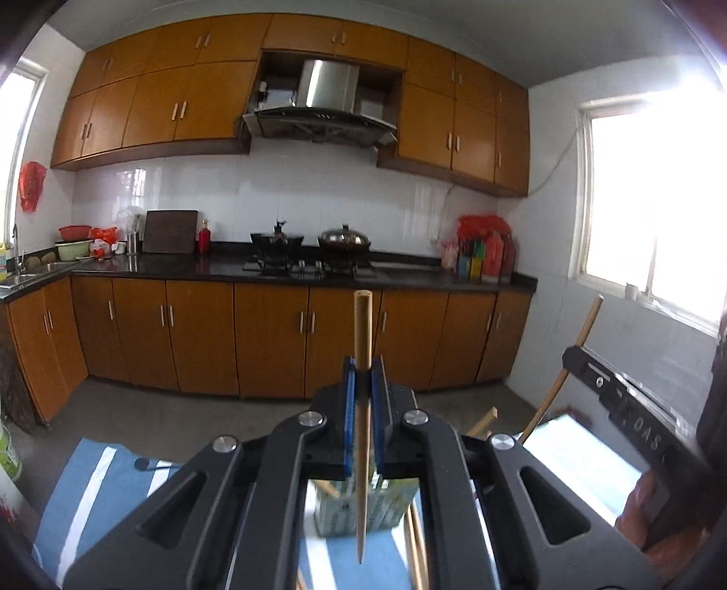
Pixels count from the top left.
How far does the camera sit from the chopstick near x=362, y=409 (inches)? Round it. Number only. 4
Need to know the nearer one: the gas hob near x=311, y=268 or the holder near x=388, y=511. holder
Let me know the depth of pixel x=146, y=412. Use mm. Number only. 1124
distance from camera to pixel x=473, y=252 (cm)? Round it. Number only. 203
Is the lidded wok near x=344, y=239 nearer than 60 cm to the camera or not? No
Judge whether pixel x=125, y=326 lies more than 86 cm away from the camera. Yes
